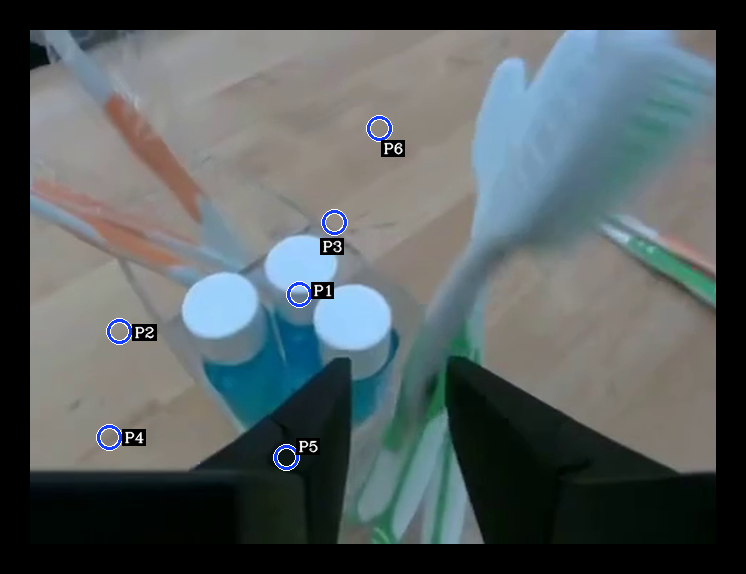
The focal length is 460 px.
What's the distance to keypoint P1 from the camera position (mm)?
132 mm.

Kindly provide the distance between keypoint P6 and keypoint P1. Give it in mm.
222 mm.

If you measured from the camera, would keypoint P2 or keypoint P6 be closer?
Keypoint P2.

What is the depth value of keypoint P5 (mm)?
61 mm.

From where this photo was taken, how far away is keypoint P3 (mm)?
277 mm.

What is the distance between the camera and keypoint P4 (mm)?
205 mm.

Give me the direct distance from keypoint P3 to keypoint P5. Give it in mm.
225 mm.

